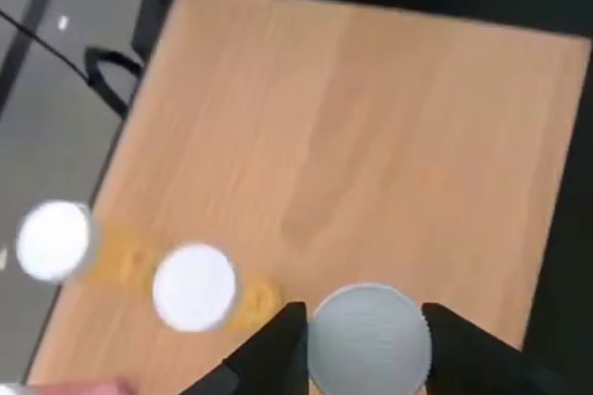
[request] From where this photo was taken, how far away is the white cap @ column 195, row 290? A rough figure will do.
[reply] Approx. 14 centimetres.
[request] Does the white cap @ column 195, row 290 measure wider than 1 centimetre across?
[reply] Yep.
